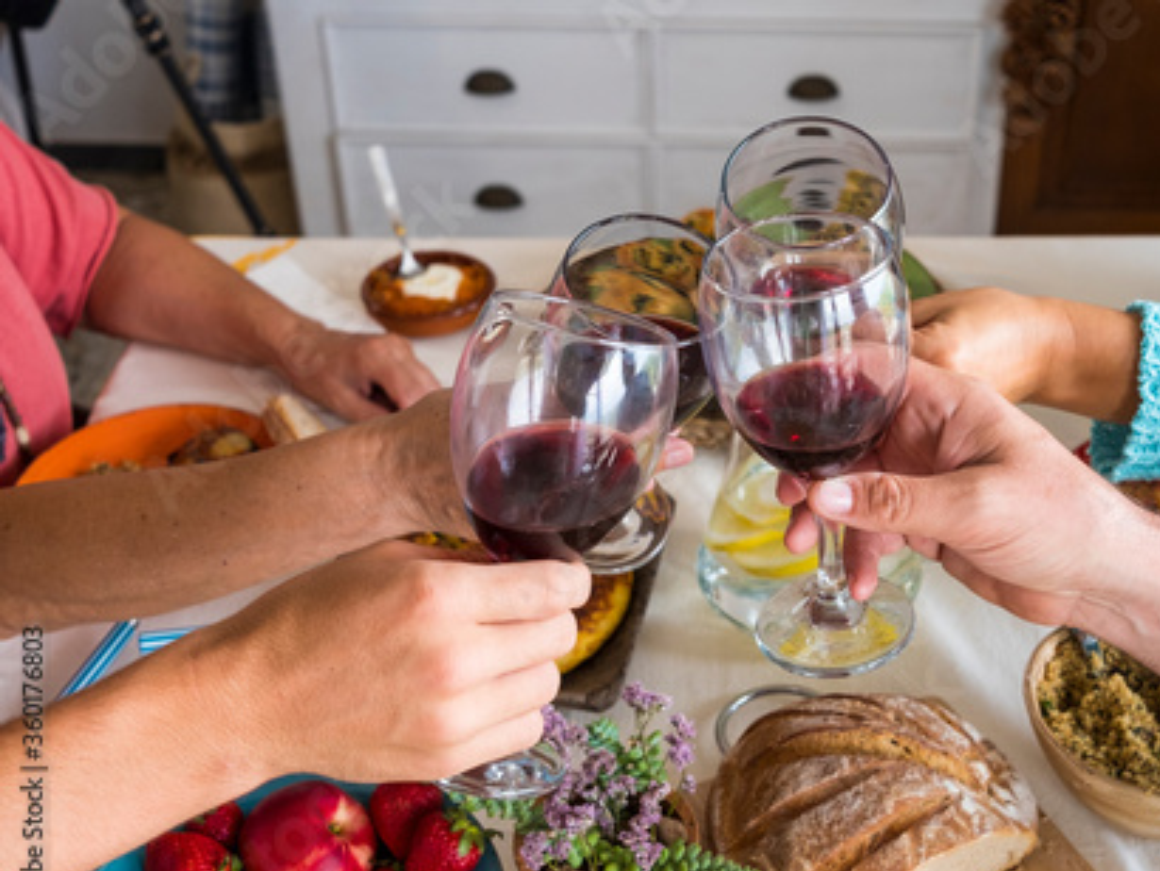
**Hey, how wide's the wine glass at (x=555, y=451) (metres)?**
0.085 metres.

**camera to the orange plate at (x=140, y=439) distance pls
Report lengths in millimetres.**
1160 millimetres.

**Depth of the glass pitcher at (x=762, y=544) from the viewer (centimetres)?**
106.3 centimetres.

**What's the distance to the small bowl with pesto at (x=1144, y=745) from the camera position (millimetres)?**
929 millimetres.

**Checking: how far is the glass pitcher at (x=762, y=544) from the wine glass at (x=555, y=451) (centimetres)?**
28.4 centimetres.

